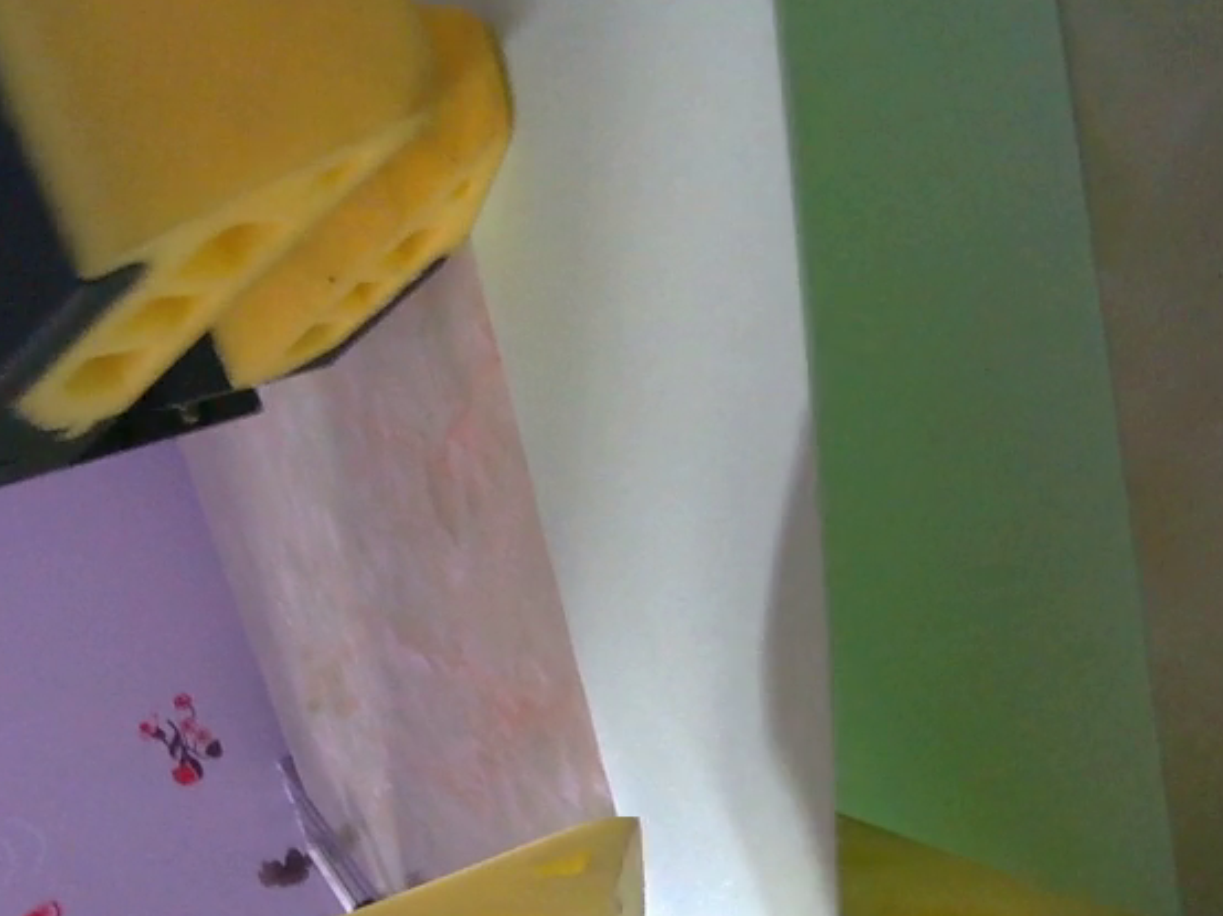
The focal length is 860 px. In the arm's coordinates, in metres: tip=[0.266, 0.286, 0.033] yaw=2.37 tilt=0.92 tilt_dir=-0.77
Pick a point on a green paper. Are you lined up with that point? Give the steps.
Green paper: at (994, 716)
Where the gripper would land if it went straight down: (820, 789)
Offset right in the picture ~ 0.019 m
Offset up in the picture ~ 0.020 m
Picture right, in the arm's axes = (cos(yaw), sin(yaw)) = (cos(2.37), sin(2.37)) = (-0.717, 0.697)
Picture up, in the arm's axes = (-sin(yaw), cos(yaw)) = (-0.697, -0.717)
Move = offset right * picture right + offset up * picture up = 0.019 * (-0.717, 0.697) + 0.020 * (-0.697, -0.717) = (-0.028, -0.001) m
Goal = tip + move = (0.266, 0.286) + (-0.028, -0.001) = (0.238, 0.285) m
Distance to move = sqrt((-0.028)**2 + (-0.001)**2) = 0.028 m
Lined up (within 0.02 m)? 0.028 >= 0.02, so no
